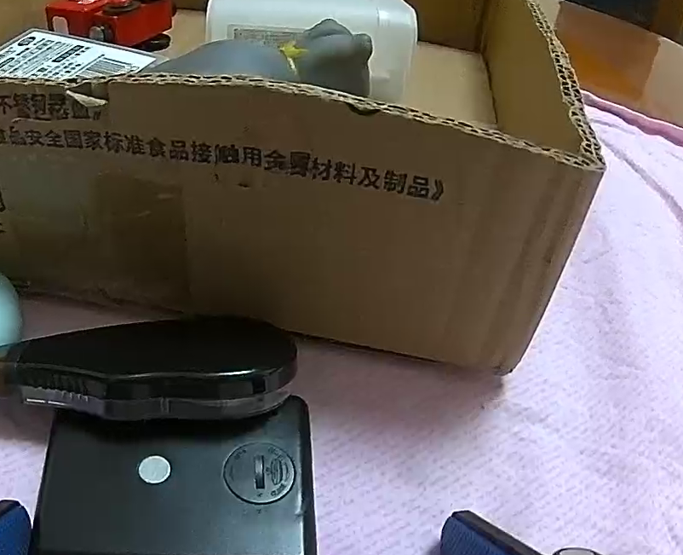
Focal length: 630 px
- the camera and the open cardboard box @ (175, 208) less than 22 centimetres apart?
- Yep.
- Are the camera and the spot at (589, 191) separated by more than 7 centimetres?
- Yep.
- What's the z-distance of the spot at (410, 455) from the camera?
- Around 16.6 centimetres.
